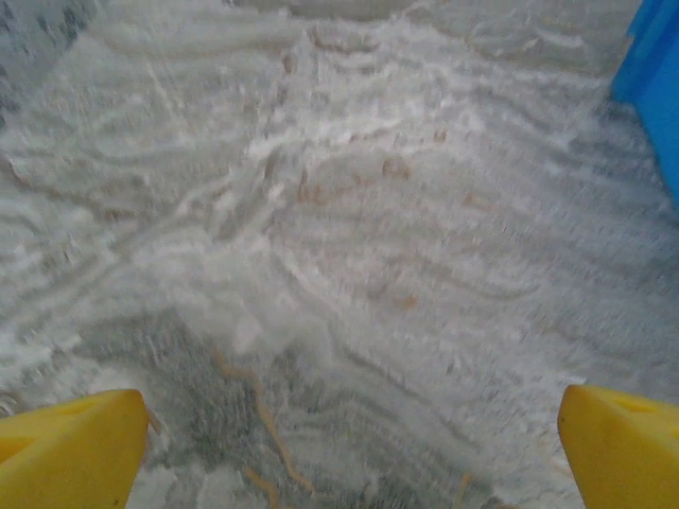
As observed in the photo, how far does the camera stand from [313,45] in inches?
10.89

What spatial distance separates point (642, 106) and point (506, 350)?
0.158 m

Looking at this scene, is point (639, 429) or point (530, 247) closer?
point (639, 429)

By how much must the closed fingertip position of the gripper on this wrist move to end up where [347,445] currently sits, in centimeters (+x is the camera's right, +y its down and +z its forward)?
(0.0, 3.1, 5.0)

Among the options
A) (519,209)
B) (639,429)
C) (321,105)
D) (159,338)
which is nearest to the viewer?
(639,429)

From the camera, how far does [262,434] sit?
147 mm

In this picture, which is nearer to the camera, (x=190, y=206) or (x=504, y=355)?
(x=504, y=355)

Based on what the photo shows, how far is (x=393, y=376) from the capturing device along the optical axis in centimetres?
15.5

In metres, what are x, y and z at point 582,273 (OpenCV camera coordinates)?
(0.100, 0.008, 0.174)

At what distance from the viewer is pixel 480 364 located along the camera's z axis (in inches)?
6.13

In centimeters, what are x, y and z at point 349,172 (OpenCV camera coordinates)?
(0.2, -4.2, 21.2)

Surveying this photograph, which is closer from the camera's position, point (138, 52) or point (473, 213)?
point (473, 213)

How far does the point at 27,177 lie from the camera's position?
22.5cm

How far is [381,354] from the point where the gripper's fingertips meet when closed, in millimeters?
68

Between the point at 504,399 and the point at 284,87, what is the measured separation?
8.23 inches

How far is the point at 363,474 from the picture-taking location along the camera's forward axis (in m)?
0.138

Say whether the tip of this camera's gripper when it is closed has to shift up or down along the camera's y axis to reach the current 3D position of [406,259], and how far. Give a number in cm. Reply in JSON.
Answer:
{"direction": "up", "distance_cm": 3.3}

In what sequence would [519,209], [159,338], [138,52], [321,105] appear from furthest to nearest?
[138,52] → [321,105] → [519,209] → [159,338]

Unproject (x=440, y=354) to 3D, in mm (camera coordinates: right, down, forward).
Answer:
(37, 38, 159)

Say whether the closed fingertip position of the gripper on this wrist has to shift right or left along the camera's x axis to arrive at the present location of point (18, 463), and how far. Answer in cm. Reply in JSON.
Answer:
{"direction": "left", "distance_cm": 5.0}

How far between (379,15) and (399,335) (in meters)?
0.239

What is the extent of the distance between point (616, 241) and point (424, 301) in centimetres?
9.1

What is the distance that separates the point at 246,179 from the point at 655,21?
20.9 cm

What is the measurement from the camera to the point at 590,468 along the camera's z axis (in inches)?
3.23

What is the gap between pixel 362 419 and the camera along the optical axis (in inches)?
5.82

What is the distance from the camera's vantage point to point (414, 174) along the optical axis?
20.9cm

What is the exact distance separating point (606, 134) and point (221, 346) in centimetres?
21.7
